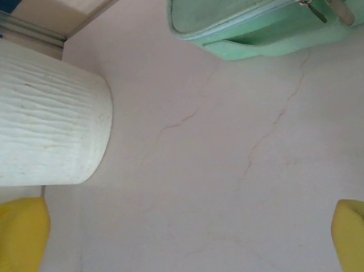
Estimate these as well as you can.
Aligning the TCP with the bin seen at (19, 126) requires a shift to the left.
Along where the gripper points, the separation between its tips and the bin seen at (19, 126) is 30.9 cm.
